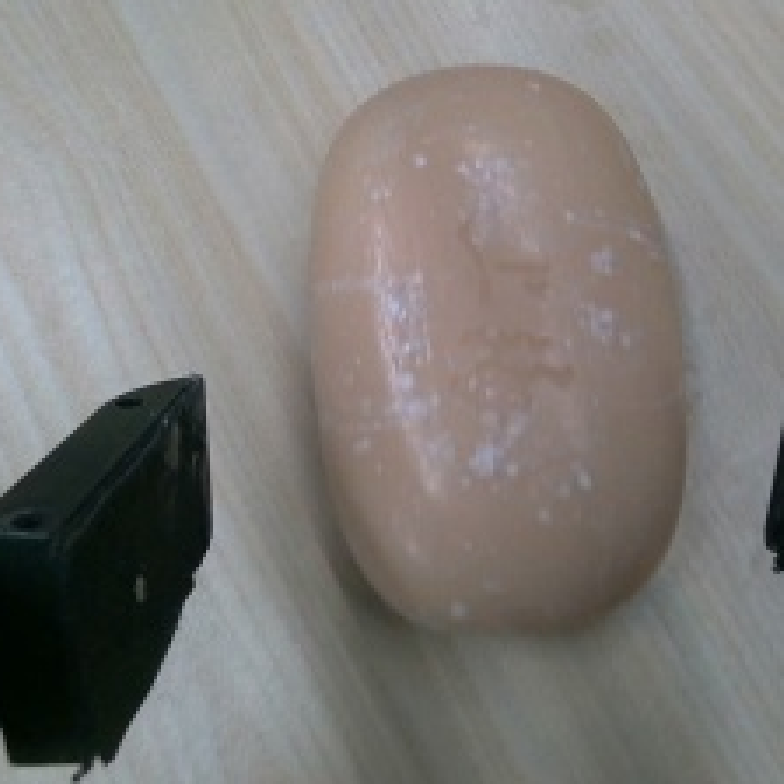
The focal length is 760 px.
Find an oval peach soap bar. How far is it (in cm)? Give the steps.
Pixel: (502, 369)
Edges: (485, 67), (507, 626)
Span in the image = √((507 - 485)² + (626 - 67)²) = 559 px
Actual span ≈ 8.8 cm
Distance from the camera = focal length × actual span / span in the image = 760 × 8.8 / 559 = 12.0 cm
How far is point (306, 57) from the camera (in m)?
0.147
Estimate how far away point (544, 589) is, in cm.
11.0
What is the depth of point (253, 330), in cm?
13.9
